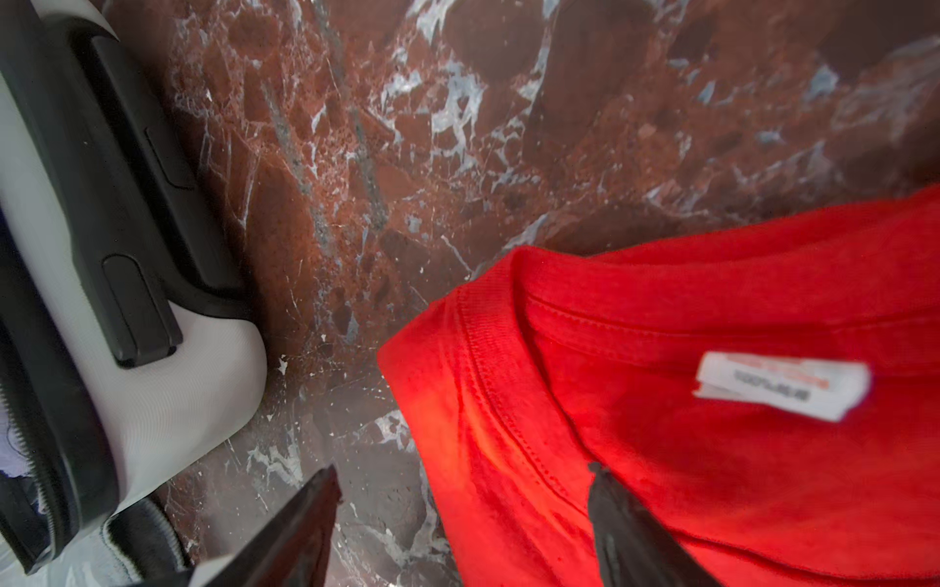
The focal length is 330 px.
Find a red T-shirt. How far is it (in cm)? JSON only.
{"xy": [540, 372], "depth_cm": 12.2}
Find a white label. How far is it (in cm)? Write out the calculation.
Position in the image: (814, 388)
Endpoints: (781, 408), (785, 357)
Size in pixels = sqrt((785 - 781)^2 + (408 - 357)^2) = 51 px
Physical size ≈ 1.3 cm
Depth = focal length * physical size / size in pixels = 330 * 1.3 / 51 = 8.4 cm
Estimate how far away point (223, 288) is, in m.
0.194
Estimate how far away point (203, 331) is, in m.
0.176
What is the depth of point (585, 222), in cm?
11.6
